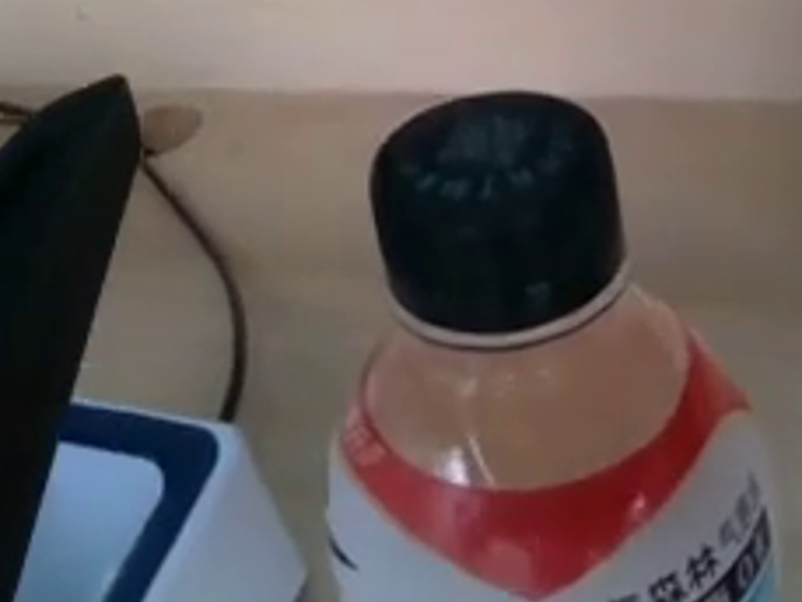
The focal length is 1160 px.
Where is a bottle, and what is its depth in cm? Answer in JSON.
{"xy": [551, 470], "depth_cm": 13.2}
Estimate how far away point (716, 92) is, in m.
0.490
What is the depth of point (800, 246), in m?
0.415
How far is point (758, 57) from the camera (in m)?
0.474
